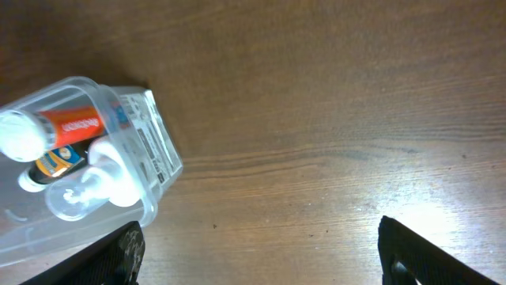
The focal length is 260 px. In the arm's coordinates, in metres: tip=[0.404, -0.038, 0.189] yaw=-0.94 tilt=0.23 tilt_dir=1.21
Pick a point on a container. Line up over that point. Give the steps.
Container: pixel (37, 233)
Going straight down, the gripper lands at: (274, 131)
Offset right in the picture: about -0.341 m
Offset up in the picture: about -0.166 m
Picture right, in the arm's axes = (cos(yaw), sin(yaw)) = (cos(-0.94), sin(-0.94)) = (0.590, -0.808)
Picture up, in the arm's axes = (-sin(yaw), cos(yaw)) = (0.808, 0.590)
Move = offset right * picture right + offset up * picture up = -0.341 * (0.590, -0.808) + (-0.166) * (0.808, 0.590) = (-0.335, 0.178) m
New position = tip + move = (0.404, -0.038) + (-0.335, 0.178) = (0.069, 0.140) m
Length of the move = sqrt((-0.335)^2 + 0.178^2) = 0.379 m
Lined up already (within 0.02 m)? 0.379 >= 0.02, so no
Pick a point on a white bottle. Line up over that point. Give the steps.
White bottle: pixel (100, 183)
Going straight down, the gripper lands at: (274, 131)
Offset right in the picture: about -0.122 m
Offset up in the picture: about -0.020 m
Picture right, in the arm's axes = (cos(yaw), sin(yaw)) = (cos(-0.94), sin(-0.94)) = (0.590, -0.808)
Picture up, in the arm's axes = (-sin(yaw), cos(yaw)) = (0.808, 0.590)
Move = offset right * picture right + offset up * picture up = -0.122 * (0.590, -0.808) + (-0.020) * (0.808, 0.590) = (-0.088, 0.087) m
New position = tip + move = (0.404, -0.038) + (-0.088, 0.087) = (0.316, 0.049) m
Length of the move = sqrt((-0.088)^2 + 0.087^2) = 0.124 m
Lined up already (within 0.02 m)? 0.124 >= 0.02, so no
